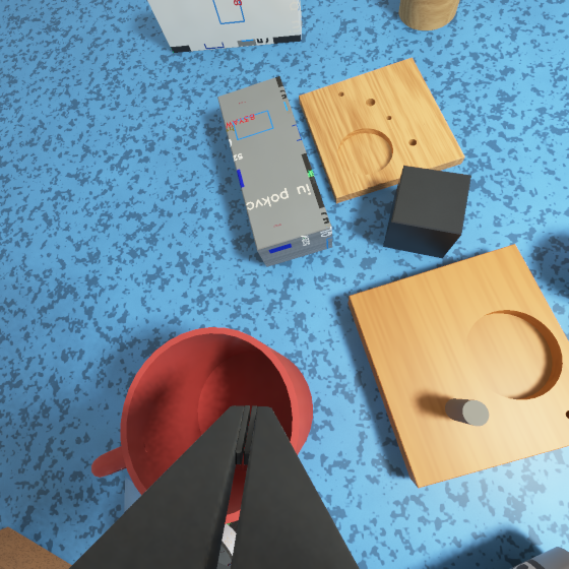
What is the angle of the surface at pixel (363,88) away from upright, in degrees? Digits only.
90
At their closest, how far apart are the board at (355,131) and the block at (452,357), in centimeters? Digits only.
7.9
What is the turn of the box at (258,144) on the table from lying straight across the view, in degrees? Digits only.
75
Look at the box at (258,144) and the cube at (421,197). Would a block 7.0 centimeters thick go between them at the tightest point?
No.
